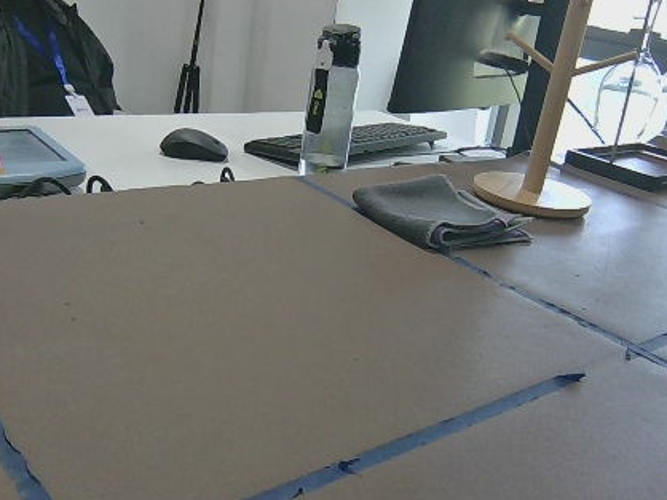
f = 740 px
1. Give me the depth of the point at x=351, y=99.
104.8 cm
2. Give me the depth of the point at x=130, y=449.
33.3 cm
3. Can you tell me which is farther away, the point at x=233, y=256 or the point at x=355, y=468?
the point at x=233, y=256
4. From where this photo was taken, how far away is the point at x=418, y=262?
61.5 cm
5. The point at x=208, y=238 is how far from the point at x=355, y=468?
29.4 cm
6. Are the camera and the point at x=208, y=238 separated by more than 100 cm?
no
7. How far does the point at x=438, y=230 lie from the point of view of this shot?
64.1 cm
